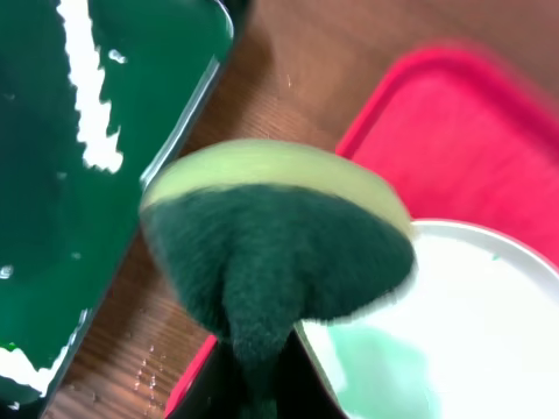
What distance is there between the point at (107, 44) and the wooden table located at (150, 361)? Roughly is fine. 18 centimeters
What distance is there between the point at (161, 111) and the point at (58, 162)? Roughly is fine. 6 centimeters
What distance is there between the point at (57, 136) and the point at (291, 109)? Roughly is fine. 13 centimeters
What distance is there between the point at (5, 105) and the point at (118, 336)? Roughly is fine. 14 centimeters
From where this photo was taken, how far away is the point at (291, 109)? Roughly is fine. 23 centimeters
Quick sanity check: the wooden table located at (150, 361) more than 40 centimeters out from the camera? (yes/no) No
